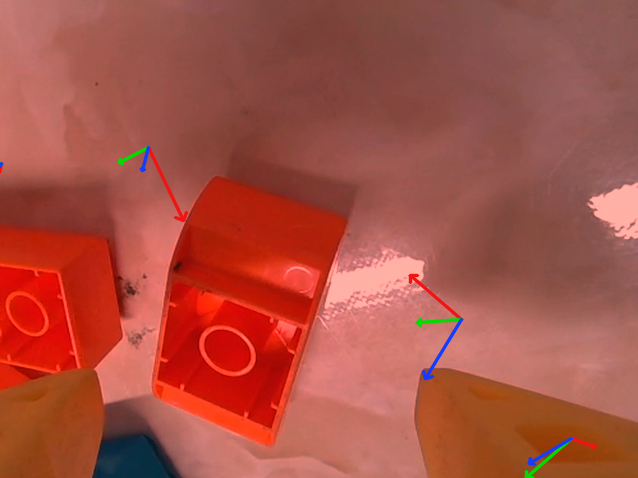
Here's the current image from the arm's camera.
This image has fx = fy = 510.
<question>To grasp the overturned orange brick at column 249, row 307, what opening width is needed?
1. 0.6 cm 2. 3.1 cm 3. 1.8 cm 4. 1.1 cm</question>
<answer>2</answer>
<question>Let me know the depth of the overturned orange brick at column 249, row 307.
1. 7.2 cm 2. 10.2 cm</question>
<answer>2</answer>
